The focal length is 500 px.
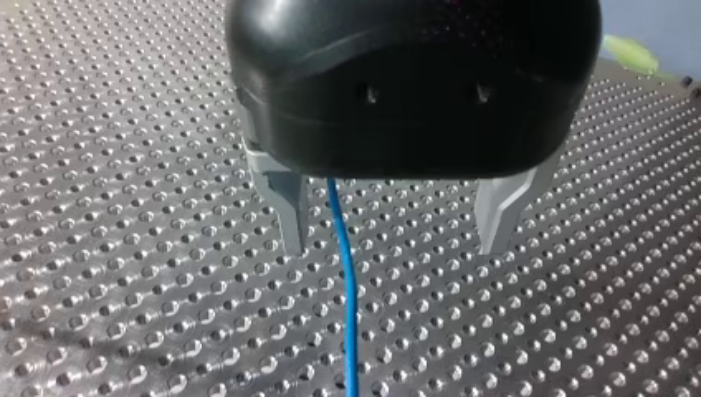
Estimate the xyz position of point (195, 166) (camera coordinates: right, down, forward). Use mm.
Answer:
(-113, -31, 359)

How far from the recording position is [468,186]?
401 millimetres

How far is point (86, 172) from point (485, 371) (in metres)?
0.281

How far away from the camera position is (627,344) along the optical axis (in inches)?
12.38

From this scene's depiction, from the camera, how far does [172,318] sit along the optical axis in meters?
0.270

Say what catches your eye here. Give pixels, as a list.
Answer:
- blue cable (349, 330)

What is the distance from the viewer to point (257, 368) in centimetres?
25.8

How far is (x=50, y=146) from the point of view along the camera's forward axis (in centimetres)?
34.6

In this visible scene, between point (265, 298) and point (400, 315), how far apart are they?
0.266ft

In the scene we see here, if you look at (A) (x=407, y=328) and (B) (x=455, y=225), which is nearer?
(A) (x=407, y=328)

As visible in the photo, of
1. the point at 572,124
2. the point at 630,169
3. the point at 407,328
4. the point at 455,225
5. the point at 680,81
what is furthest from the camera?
the point at 680,81

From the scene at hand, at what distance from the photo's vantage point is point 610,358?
304 millimetres

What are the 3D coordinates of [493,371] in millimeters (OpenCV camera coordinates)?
(78, 90, 282)

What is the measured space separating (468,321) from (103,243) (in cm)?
22.2

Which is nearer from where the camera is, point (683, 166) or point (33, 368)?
point (33, 368)

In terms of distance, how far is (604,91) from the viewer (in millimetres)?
579

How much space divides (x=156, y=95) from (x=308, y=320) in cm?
24.5

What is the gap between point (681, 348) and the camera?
32.1 centimetres
